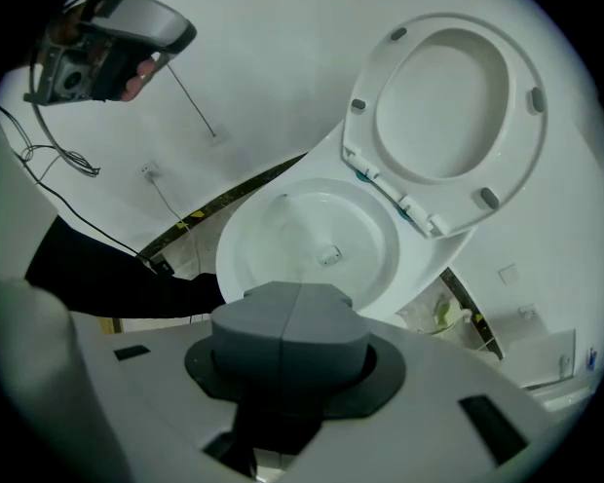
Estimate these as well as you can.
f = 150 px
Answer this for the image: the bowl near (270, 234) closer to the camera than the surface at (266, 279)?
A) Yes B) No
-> B)
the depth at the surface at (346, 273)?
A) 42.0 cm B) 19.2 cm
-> A)
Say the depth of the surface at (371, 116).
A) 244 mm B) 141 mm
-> A)
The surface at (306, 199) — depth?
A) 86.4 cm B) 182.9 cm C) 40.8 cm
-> C)
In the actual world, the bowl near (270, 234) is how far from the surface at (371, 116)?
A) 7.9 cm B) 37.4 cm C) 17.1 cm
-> B)
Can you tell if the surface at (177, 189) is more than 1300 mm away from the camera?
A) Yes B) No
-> B)
